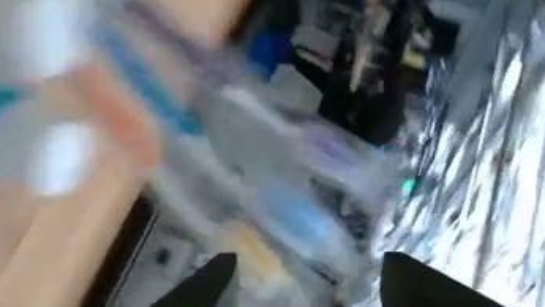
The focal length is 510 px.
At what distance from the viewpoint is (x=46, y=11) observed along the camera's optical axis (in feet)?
0.393

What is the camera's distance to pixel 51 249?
325 mm

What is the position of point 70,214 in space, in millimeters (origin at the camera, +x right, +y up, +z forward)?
(-135, -41, 336)

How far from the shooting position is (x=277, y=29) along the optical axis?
611 millimetres

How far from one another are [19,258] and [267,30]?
0.385 meters

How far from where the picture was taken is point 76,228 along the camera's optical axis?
0.349m

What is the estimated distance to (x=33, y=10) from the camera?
116 mm

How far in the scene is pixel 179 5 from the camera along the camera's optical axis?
1.311 feet

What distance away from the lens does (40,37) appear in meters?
0.120

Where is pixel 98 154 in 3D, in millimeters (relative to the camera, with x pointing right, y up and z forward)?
(-120, -1, 350)

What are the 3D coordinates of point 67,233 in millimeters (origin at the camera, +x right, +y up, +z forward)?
(-139, -54, 339)

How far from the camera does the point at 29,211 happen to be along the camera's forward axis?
0.292 m

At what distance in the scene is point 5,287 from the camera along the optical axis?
11.46 inches
